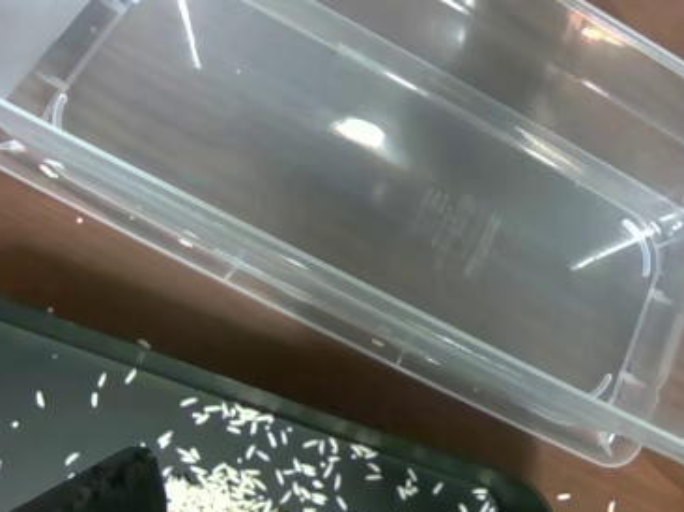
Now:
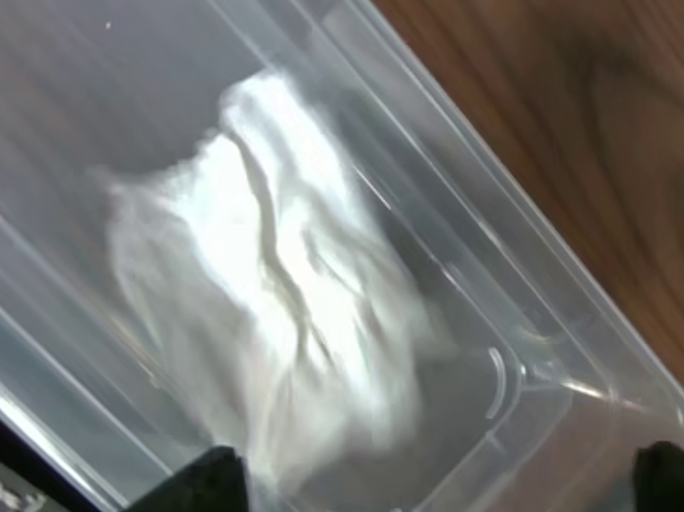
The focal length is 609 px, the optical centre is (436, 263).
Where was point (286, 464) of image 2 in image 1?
hidden
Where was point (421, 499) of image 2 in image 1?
[621, 363]
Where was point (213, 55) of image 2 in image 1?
[318, 70]
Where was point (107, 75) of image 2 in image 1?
[247, 113]
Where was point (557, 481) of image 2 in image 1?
out of view
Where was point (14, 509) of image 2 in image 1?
[313, 476]
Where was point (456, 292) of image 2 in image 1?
[577, 186]
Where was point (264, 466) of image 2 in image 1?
hidden
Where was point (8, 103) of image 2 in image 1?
[184, 160]
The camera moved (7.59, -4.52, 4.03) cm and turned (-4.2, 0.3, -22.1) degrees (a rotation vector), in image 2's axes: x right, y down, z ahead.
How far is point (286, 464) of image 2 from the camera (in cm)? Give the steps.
Match in image 1: hidden, so can't triangulate
Estimated depth ~ 24.7 cm
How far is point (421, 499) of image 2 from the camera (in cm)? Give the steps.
Match in image 1: (621, 363)
Lens distortion: small
Corrected for the turn = (621, 363) rotated by (4.2, -0.3, 22.1) degrees = (573, 379)
Shift in x = 573 - 421 = 152 px
Pixels from centre = 573 - 436 = 137 px
Depth = (focal length * move right - pixels from centre * move ahead) / shift = (609 * 7.59 - 137 * 4.03) / 152 = (4622.31 - 552.11) / 152 = 4070.2 / 152 = 26.8 cm
